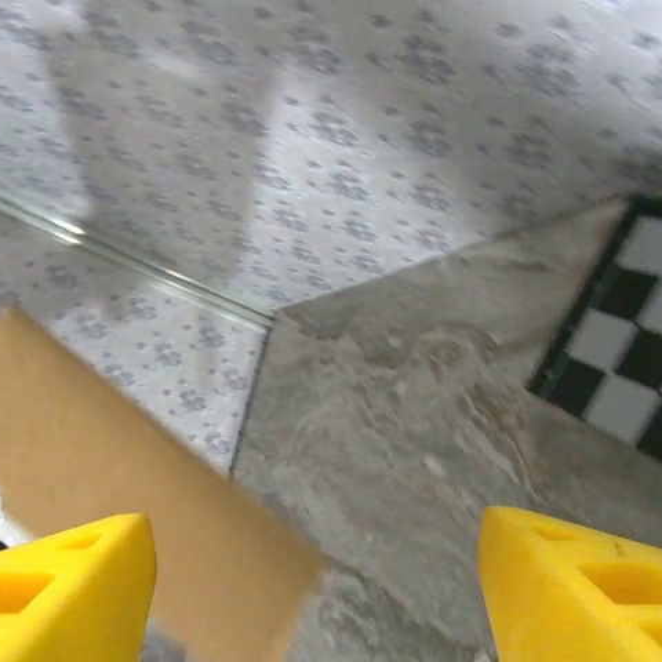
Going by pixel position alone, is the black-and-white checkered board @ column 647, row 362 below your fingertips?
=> no
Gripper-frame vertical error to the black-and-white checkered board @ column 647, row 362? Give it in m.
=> down 0.107
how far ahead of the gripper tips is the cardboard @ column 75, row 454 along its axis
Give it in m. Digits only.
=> 0.079
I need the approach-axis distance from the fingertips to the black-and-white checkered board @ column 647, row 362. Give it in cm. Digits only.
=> 25.9
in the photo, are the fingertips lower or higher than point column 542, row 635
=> higher
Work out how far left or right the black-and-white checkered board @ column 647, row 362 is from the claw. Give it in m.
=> right 0.236
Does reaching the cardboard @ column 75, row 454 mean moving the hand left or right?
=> left
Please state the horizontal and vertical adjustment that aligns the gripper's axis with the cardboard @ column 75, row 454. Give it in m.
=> left 0.082 and down 0.045
